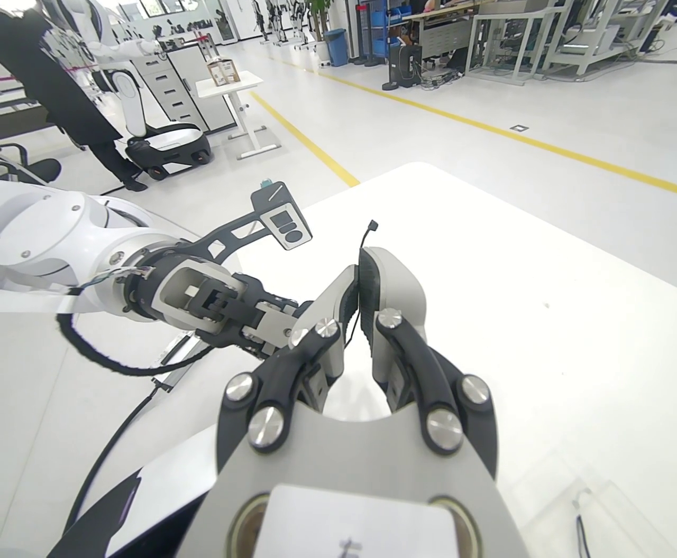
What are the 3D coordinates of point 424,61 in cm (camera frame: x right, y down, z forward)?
(101.1, -307.0, 360.9)

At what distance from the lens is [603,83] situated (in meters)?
2.603

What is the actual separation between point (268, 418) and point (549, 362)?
15.92 inches

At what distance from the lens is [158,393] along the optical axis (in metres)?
1.038

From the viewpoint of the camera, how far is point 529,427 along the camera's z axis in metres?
0.282

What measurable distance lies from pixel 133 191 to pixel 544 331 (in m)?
3.443

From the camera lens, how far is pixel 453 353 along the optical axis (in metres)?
0.349

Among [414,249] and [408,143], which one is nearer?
[414,249]

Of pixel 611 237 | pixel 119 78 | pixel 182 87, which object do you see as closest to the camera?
pixel 611 237

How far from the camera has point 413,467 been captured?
0.170 feet

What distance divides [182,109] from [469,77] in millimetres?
3894

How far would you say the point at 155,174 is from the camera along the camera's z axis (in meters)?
2.452

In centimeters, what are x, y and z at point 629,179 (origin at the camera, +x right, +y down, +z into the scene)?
(179.4, -53.8, 155.8)

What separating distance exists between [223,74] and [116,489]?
9.882 feet

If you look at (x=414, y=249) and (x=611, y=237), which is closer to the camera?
(x=414, y=249)

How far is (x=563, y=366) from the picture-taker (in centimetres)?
31.9

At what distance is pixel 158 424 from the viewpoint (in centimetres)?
95.9
